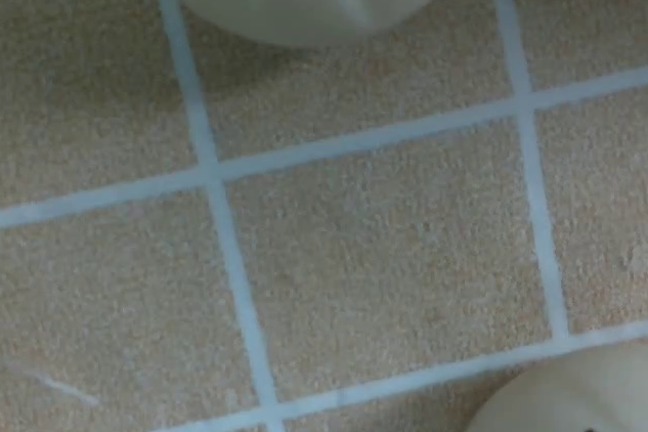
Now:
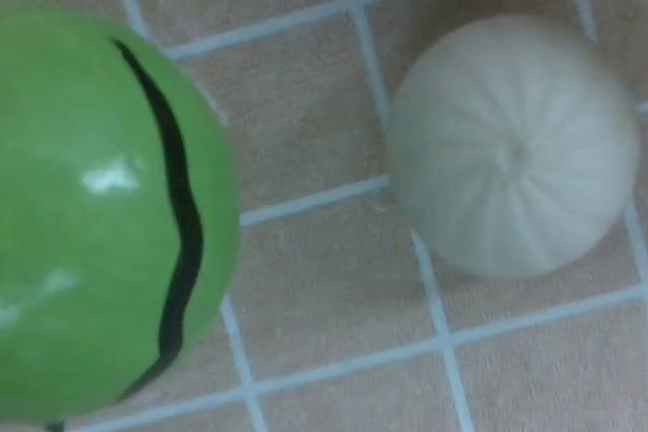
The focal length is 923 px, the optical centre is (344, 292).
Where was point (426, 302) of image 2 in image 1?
[181, 111]
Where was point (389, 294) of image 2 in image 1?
[122, 93]
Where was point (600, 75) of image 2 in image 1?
out of view
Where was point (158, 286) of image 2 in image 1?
out of view
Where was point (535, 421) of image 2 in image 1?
[349, 305]
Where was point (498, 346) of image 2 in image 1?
[293, 186]
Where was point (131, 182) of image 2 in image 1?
out of view
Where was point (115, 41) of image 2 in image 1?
out of view
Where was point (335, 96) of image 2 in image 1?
out of view
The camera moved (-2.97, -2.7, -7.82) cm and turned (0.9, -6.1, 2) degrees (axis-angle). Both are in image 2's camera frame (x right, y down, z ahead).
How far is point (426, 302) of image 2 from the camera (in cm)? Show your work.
Match in image 1: (181, 111)
Lens distortion: small
Corrected for the turn = (181, 111) rotated by (-0.9, 6.1, -2) degrees = (275, 132)
Disparity in y = 132 - 302 = -170 px
Pixels from centre = 132 - 292 = -160 px
Depth = (focal length × move down - pixels from centre × move ahead) / disparity = (923 × (-2.7) - (-160) × (-7.82)) / (-170) = (-2492.1 - 1251.2) / (-170) = -3743.3 / (-170) = 22.0 cm
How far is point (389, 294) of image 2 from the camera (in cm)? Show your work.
Match in image 1: (122, 93)
Lens distortion: small
Corrected for the turn = (122, 93) rotated by (-0.9, 6.1, -2) degrees = (218, 118)
Disparity in y = 118 - 294 = -176 px
Pixels from centre = 118 - 292 = -174 px
Depth = (focal length × move down - pixels from centre × move ahead) / disparity = (923 × (-2.7) - (-174) × (-7.82)) / (-176) = (-2492.1 - 1360.68) / (-176) = -3852.78 / (-176) = 21.9 cm
